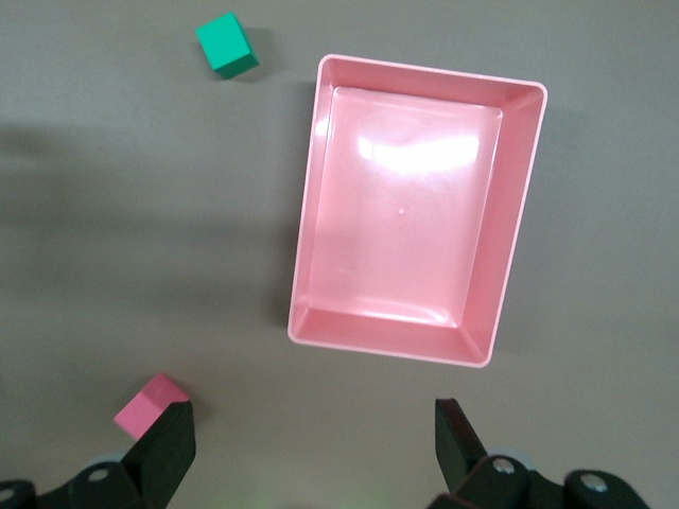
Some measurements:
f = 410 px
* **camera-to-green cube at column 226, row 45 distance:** 47.1cm
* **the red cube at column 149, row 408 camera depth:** 55.6cm
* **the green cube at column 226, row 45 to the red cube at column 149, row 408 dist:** 47.8cm
